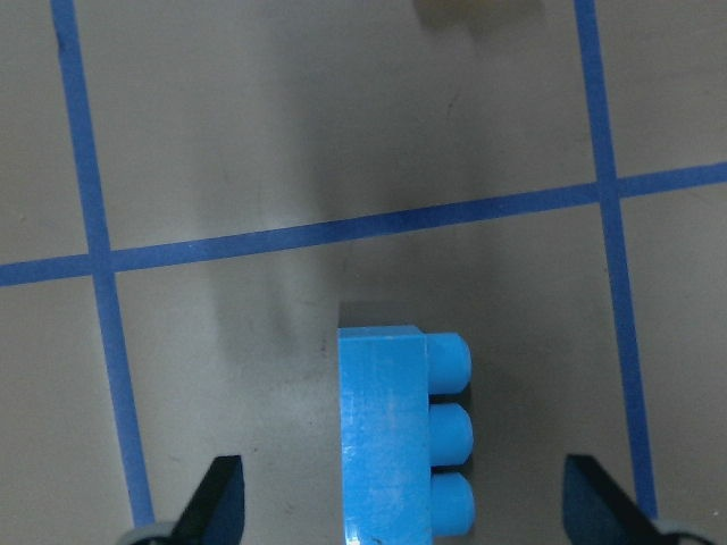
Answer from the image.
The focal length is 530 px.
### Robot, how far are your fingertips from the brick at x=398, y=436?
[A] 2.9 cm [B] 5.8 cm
[B]

